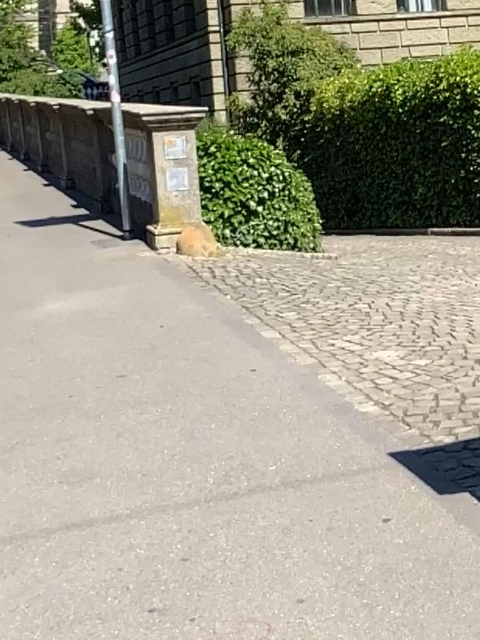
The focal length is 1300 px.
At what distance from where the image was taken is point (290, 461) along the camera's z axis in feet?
14.6

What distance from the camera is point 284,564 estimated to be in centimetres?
366

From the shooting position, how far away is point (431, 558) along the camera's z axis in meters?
3.56

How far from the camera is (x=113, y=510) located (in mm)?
4267

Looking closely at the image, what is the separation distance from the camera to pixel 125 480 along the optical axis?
4.52 meters
